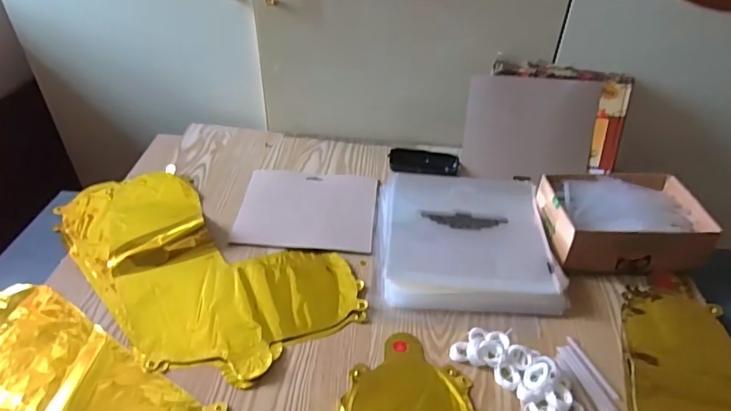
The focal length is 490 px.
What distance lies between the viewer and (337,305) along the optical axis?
0.584m

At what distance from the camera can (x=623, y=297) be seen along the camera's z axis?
615mm

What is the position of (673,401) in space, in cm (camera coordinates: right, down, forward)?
(31.3, 19.9, 50.3)

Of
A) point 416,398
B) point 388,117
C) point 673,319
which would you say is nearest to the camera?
point 416,398

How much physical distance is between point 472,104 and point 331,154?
248 mm

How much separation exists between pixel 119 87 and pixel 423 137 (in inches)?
29.13

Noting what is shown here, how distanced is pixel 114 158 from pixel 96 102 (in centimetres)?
13.2

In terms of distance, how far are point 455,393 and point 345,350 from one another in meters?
0.123

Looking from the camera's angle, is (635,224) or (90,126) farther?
(90,126)

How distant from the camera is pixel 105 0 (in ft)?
3.506

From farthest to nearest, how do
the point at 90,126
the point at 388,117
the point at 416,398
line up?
the point at 90,126, the point at 388,117, the point at 416,398

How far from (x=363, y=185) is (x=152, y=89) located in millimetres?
713

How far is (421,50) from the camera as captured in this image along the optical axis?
0.802 m

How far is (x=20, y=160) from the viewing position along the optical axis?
1.125 m

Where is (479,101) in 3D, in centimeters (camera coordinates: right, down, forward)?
(17.6, -16.1, 77.4)

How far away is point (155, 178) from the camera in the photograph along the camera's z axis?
74.5cm

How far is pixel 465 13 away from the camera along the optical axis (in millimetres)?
762

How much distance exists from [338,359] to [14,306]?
1.289ft

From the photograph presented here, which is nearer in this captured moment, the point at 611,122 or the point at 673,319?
the point at 673,319

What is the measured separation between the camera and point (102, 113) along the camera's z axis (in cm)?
112.2

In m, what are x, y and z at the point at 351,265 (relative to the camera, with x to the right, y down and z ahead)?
(-0.019, 0.078, 0.640)

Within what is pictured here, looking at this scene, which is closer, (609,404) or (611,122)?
(609,404)

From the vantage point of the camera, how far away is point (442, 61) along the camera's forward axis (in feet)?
2.648
